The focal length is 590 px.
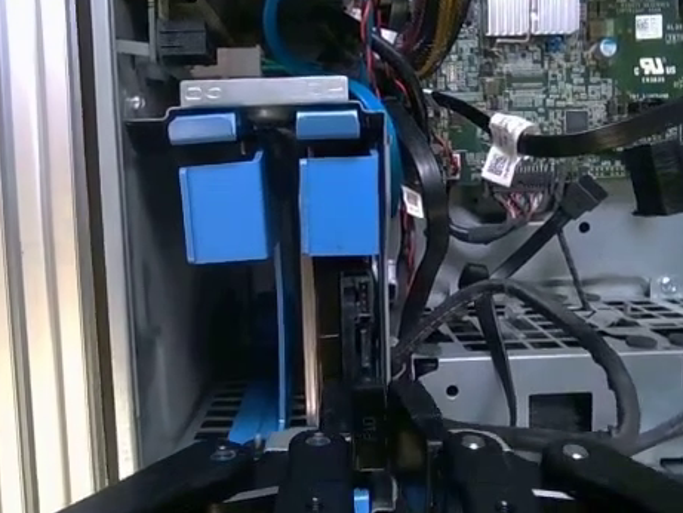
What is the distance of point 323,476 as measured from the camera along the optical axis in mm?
98

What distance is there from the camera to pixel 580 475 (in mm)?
99

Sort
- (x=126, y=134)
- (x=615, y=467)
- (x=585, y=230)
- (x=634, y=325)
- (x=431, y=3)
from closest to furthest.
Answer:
(x=615, y=467)
(x=126, y=134)
(x=431, y=3)
(x=634, y=325)
(x=585, y=230)

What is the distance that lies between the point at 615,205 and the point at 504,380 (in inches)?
5.49

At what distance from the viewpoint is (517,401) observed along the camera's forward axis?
0.223m

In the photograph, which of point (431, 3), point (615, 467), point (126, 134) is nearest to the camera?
point (615, 467)

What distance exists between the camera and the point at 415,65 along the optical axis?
0.741 ft

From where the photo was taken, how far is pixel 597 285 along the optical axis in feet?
1.030

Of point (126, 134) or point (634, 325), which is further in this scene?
point (634, 325)

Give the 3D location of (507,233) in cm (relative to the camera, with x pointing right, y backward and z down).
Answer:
(8.1, -28.8, -1.2)

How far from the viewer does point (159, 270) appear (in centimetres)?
18.1

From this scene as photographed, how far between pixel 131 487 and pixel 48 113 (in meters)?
0.262

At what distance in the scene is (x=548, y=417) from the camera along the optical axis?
0.227 metres

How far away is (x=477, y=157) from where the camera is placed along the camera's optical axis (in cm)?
28.8

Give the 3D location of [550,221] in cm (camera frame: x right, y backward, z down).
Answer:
(9.8, -27.7, -1.7)

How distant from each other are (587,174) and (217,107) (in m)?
0.208

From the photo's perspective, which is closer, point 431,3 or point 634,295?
point 431,3

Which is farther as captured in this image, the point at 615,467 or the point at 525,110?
the point at 525,110

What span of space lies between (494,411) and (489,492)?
5.31 inches

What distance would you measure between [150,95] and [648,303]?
259 millimetres

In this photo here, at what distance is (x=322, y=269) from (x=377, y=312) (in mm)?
20

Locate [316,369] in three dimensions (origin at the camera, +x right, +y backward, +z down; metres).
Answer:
(-0.007, -0.168, 0.032)

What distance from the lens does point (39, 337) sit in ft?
1.027
